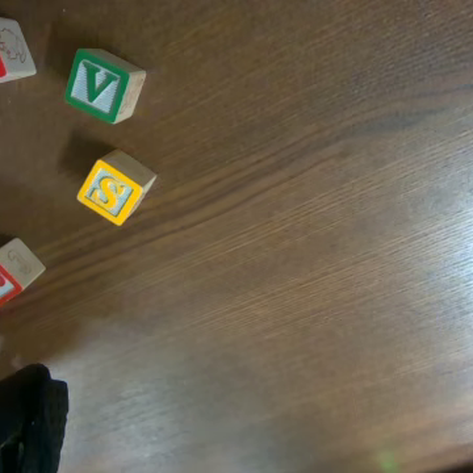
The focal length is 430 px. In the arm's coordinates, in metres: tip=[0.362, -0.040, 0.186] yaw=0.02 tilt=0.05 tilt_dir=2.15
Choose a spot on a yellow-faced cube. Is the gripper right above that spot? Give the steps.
Yellow-faced cube: pixel (120, 179)
Where the gripper would land: (274, 176)
Error right in the picture ≈ -0.089 m
Error up in the picture ≈ 0.006 m
Picture right, in the arm's axes = (cos(yaw), sin(yaw)) = (cos(0.02), sin(0.02)) = (1.000, 0.020)
Picture up, in the arm's axes = (-sin(yaw), cos(yaw)) = (-0.020, 1.000)
Move = error right · picture right + error up · picture up = -0.089 · (1.000, 0.020) + 0.006 · (-0.020, 1.000) = (-0.089, 0.004) m
Goal = tip + move = (0.362, -0.040) + (-0.089, 0.004) = (0.273, -0.036) m
Distance to move = √((-0.089)² + 0.004²) = 0.089 m
Lined up (within 0.02 m)? 0.089 ≥ 0.02, so no
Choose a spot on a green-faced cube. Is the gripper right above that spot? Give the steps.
Green-faced cube: pixel (105, 79)
Where the gripper would land: (274, 176)
Error right in the picture ≈ -0.090 m
Error up in the picture ≈ 0.060 m
Picture right, in the arm's axes = (cos(yaw), sin(yaw)) = (cos(0.02), sin(0.02)) = (1.000, 0.020)
Picture up, in the arm's axes = (-sin(yaw), cos(yaw)) = (-0.020, 1.000)
Move = error right · picture right + error up · picture up = -0.090 · (1.000, 0.020) + 0.060 · (-0.020, 1.000) = (-0.091, 0.058) m
Goal = tip + move = (0.362, -0.040) + (-0.091, 0.058) = (0.271, 0.018) m
Distance to move = √((-0.091)² + 0.058²) = 0.108 m
Lined up (within 0.02 m)? 0.108 ≥ 0.02, so no
